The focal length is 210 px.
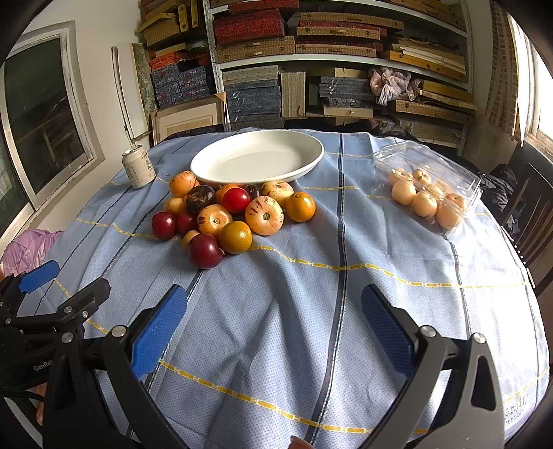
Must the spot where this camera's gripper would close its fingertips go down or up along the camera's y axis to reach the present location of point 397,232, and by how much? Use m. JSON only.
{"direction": "up", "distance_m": 0.029}

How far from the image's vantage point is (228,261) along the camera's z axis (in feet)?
0.789

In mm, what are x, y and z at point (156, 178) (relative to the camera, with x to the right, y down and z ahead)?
(-272, -112, 429)

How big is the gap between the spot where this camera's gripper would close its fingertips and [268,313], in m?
0.075

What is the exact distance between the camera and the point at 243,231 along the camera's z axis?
0.234 meters

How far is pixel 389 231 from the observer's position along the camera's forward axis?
0.251m

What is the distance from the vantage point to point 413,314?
16.5 centimetres

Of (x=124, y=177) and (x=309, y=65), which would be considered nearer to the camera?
(x=124, y=177)

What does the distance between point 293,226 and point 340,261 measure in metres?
0.080

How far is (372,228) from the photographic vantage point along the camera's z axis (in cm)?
25.8

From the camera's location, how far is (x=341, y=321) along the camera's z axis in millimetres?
174

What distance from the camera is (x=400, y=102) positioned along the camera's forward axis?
0.989 metres

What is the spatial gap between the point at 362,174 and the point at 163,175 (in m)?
0.431

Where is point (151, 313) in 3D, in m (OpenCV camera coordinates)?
(-0.054, 0.038, 0.077)

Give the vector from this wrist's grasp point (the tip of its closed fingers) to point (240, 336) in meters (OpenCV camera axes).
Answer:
(-0.031, 0.063, 0.043)

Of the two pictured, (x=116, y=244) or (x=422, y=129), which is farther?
(x=422, y=129)

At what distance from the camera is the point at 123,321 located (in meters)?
0.180

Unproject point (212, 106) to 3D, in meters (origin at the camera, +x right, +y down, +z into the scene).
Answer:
(-0.426, -0.837, 1.267)

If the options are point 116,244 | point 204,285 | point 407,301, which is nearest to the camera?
point 407,301

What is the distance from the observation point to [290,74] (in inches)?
45.52

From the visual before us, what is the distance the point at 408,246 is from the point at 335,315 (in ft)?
0.452

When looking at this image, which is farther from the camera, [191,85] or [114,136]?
[191,85]

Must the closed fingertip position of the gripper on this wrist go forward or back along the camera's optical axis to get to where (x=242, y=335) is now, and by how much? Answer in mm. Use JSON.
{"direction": "forward", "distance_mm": 44}

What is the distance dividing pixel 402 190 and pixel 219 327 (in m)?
0.304

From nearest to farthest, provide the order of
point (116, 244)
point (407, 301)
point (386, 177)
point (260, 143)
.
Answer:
point (407, 301), point (116, 244), point (386, 177), point (260, 143)

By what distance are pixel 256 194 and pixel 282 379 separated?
21.7cm

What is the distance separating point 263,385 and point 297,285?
0.336ft
